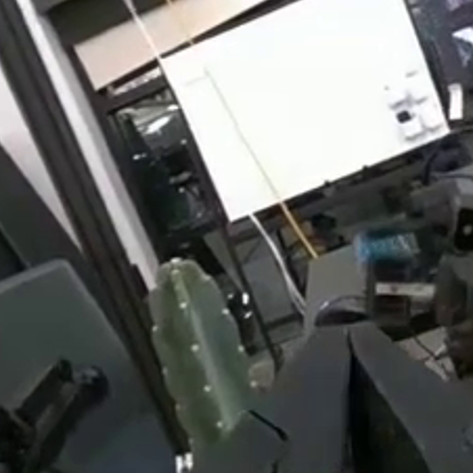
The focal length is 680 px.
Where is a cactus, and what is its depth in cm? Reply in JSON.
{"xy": [197, 340], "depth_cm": 51.7}
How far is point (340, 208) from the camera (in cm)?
355.6
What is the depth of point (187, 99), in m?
3.555
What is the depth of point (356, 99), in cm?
345.7
